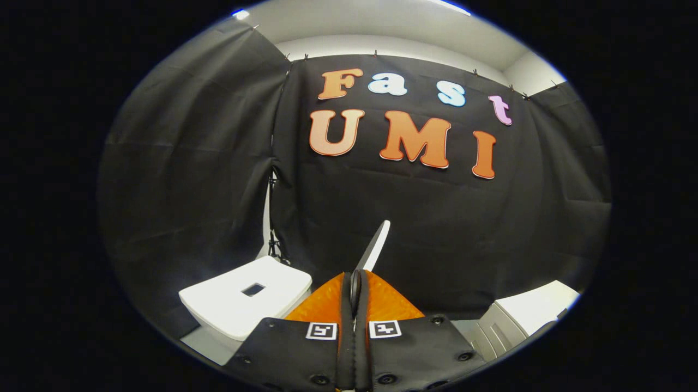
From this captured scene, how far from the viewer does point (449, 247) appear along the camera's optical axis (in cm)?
87.4

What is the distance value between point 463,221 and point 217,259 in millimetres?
1499

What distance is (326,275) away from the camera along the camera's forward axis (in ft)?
3.750

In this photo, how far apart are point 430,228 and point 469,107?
35.55 inches

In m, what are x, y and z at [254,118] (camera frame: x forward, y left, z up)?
(0.796, 0.579, 0.532)

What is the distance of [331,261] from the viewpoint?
110.7cm

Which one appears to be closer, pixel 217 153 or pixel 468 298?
pixel 217 153

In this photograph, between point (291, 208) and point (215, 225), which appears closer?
point (215, 225)

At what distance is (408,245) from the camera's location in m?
0.936

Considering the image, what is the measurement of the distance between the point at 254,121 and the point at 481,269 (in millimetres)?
1757

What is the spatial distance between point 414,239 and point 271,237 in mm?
1133

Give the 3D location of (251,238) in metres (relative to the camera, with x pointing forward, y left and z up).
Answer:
(1.078, 0.740, -0.322)

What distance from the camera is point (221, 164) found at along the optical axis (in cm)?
70.8

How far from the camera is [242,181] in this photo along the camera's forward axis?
2.934 feet

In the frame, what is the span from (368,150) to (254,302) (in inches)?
36.82

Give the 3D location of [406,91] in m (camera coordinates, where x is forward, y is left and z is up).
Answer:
(0.833, -0.314, 0.746)

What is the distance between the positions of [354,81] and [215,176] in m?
1.056

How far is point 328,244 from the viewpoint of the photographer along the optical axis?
1100 millimetres

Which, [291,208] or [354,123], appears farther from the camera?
[291,208]

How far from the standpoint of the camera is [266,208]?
1.237 m

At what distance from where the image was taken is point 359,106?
912mm
